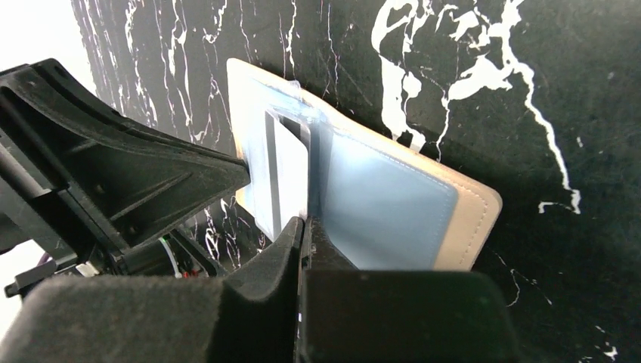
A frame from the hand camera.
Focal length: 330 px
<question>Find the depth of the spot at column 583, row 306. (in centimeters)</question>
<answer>approximately 9.7cm</answer>
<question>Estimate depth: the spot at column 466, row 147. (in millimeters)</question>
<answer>approximately 109mm</answer>
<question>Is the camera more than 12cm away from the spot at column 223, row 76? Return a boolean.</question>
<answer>true</answer>
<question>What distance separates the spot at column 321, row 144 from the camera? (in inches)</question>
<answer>approximately 6.1in</answer>
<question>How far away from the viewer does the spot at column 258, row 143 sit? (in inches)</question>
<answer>approximately 7.3in</answer>
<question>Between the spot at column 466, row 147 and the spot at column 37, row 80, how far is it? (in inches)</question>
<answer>approximately 7.1in</answer>
